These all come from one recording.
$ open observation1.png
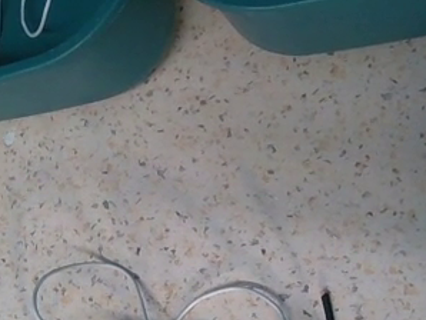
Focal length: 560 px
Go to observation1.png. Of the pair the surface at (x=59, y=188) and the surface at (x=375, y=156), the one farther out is the surface at (x=59, y=188).
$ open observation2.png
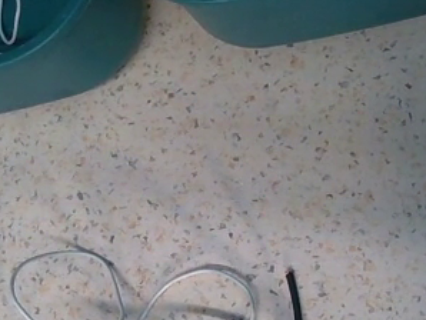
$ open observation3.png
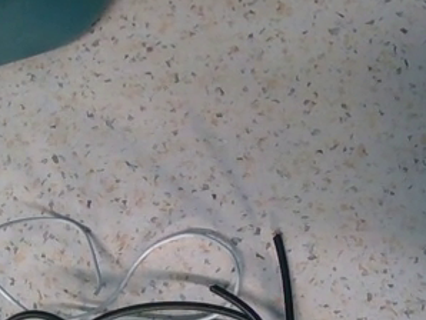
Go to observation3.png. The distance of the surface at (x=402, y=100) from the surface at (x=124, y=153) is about 12 centimeters.
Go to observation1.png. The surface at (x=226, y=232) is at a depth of 25 centimeters.
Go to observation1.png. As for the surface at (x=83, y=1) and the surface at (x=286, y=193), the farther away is the surface at (x=83, y=1).
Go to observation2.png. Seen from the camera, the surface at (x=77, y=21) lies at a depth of 23 centimeters.
